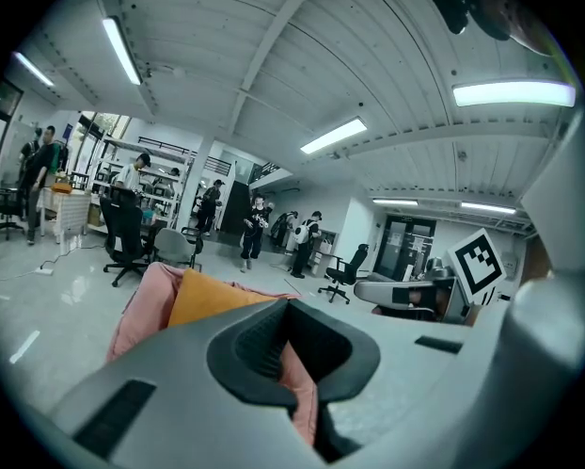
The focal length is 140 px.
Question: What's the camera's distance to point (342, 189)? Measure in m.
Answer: 3.91 metres from the camera.

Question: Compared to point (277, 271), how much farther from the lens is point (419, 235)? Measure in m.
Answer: By about 0.70 metres.

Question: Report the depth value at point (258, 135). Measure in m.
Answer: Approximately 2.65 metres.

